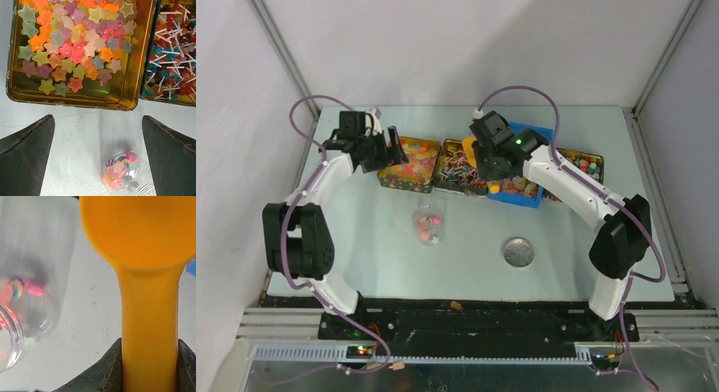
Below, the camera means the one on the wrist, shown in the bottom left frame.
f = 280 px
For the orange scoop @ (x=150, y=213) versus pixel (x=115, y=287), the deeper object is pixel (x=115, y=287).
The direct distance between pixel (x=115, y=287) and pixel (x=178, y=387) works out to 22.6 centimetres.
The estimated depth of pixel (x=178, y=387) from the camera is 10.2 centimetres.
The distance between the lens and pixel (x=110, y=300) is 32.8 centimetres.
From where the picture was taken, pixel (x=21, y=319) is about 35.3 centimetres away.
